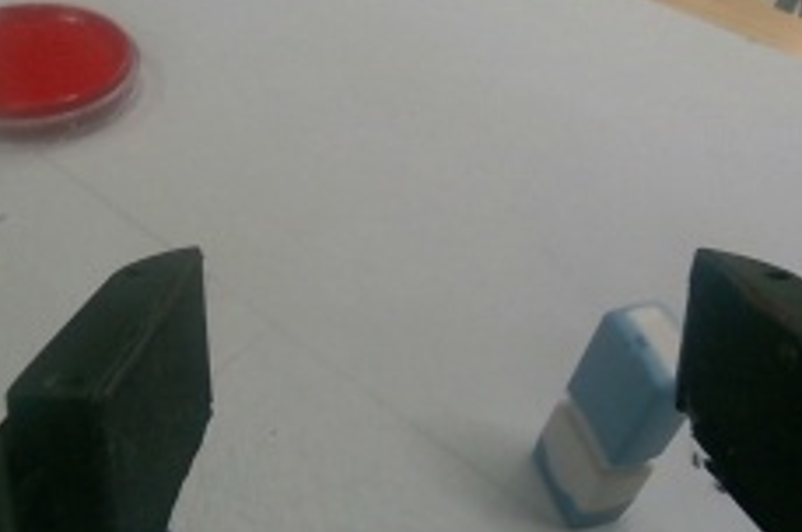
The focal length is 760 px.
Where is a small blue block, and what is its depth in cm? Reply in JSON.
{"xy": [621, 383], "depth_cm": 15.8}
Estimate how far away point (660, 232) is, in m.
0.27
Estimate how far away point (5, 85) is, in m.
0.27
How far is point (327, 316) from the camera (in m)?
0.23
